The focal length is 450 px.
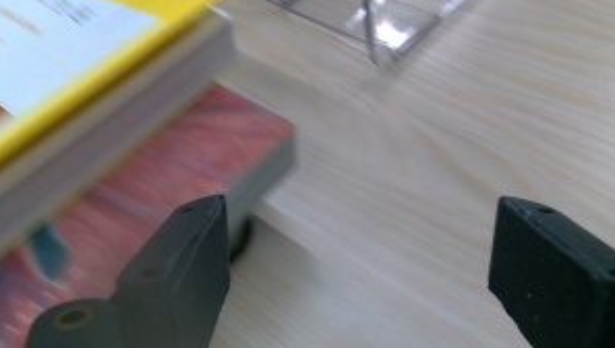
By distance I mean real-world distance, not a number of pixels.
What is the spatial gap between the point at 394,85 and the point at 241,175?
0.419 feet

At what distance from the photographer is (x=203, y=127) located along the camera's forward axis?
0.137m

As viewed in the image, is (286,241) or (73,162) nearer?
(73,162)

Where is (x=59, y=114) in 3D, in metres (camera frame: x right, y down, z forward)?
(-0.062, -0.015, 0.116)

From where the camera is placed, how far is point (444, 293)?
16.2cm

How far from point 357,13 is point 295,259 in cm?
15.7

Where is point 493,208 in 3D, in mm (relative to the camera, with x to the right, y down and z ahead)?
(77, 14, 182)

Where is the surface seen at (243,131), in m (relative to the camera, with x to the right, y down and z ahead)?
(-0.019, -0.012, 0.134)

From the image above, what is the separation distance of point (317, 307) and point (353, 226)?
1.43 inches

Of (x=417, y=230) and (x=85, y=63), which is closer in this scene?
(x=85, y=63)

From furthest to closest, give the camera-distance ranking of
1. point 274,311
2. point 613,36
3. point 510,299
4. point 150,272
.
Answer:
1. point 613,36
2. point 274,311
3. point 510,299
4. point 150,272

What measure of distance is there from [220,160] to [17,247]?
5.7cm

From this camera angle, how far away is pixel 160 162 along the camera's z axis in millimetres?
131

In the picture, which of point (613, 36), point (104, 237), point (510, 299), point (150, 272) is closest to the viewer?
point (150, 272)

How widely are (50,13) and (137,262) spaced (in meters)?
0.113

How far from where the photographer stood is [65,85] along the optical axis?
0.395 ft

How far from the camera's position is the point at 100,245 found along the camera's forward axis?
116mm

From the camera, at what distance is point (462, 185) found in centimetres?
18.9

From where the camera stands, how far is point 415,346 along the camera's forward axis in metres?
0.151

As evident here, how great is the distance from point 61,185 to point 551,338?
0.121m

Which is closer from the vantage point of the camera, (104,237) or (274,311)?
(104,237)

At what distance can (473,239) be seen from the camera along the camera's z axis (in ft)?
0.570

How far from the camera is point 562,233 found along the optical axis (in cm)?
7.8
